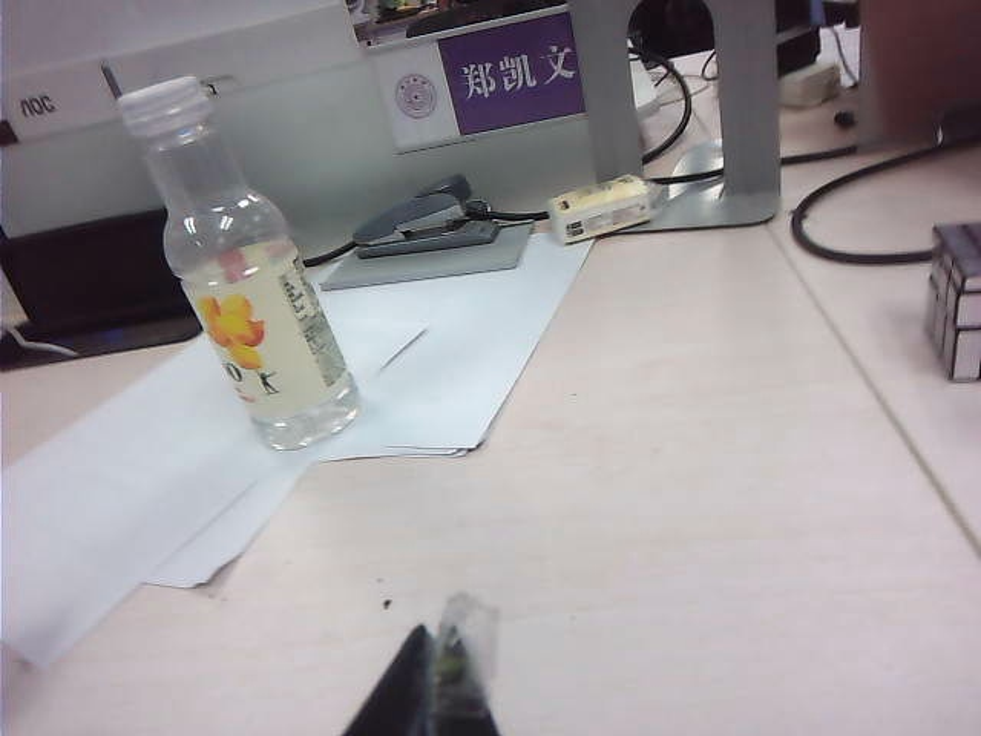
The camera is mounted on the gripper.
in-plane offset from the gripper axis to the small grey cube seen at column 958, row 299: right: 209 millimeters, down: 56 millimeters
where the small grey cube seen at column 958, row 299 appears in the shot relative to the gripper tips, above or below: above
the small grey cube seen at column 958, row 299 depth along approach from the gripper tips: 224 millimeters
